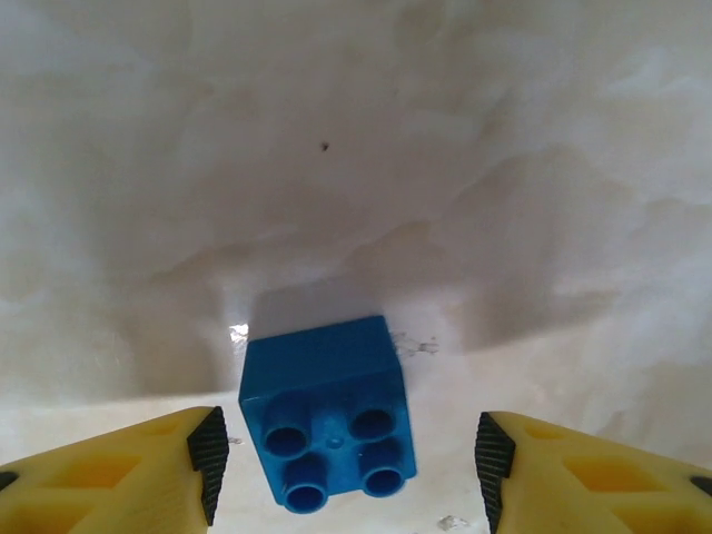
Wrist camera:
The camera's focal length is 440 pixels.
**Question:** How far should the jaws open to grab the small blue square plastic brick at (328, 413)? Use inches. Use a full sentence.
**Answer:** Edge to edge, the small blue square plastic brick at (328, 413) spans 1.2 inches.

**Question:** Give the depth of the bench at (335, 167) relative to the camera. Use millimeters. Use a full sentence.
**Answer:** The bench at (335, 167) sits 84 millimeters from the camera.

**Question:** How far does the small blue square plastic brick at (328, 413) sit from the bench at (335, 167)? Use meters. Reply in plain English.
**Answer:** Straight-line distance, the bench at (335, 167) to the small blue square plastic brick at (328, 413): 0.047 meters.

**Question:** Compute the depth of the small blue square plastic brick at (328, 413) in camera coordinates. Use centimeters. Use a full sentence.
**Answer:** Looking through the camera, the small blue square plastic brick at (328, 413) is about 8.3 centimeters away.

